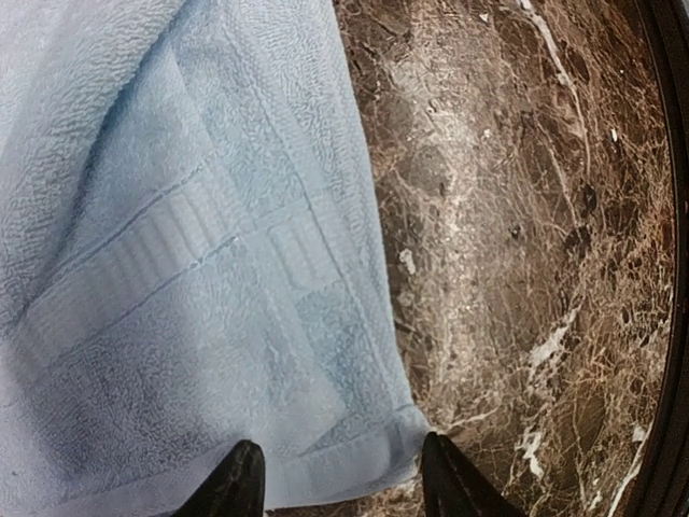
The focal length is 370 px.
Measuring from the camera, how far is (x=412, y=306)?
114 millimetres

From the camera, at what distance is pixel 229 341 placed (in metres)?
0.091

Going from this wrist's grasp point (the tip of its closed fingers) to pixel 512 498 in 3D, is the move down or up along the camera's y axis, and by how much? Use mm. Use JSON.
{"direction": "down", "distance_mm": 49}

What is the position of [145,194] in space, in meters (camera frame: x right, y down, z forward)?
(-0.051, -0.017, 0.089)

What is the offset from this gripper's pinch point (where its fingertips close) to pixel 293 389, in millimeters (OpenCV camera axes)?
(-14, -20, 1)

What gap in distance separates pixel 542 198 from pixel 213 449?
0.133 m

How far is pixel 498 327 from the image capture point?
0.117 meters

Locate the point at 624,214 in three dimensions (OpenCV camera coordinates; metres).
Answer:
(0.118, -0.018, 0.118)

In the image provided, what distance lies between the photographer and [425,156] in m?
0.111

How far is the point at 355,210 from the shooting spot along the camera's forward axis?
0.101 meters

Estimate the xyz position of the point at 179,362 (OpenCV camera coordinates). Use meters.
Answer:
(-0.042, 0.027, 0.090)

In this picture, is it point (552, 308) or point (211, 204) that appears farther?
point (552, 308)

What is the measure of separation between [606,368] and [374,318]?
11.2 cm

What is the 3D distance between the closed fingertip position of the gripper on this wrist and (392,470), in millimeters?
16

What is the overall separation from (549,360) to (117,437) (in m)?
0.150

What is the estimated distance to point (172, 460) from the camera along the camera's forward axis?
9.1cm

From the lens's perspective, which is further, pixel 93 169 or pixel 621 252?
pixel 621 252

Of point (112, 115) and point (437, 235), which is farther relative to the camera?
point (437, 235)

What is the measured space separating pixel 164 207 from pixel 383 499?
12.6cm

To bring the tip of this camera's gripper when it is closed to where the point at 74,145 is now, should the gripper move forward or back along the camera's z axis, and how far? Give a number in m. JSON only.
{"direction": "back", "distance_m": 0.021}

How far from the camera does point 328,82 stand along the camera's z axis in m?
0.099

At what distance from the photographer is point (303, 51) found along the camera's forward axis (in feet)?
0.316

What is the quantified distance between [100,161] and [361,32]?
9.0 cm

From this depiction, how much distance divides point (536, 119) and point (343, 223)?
82 mm

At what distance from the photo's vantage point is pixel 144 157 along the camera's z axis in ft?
0.290
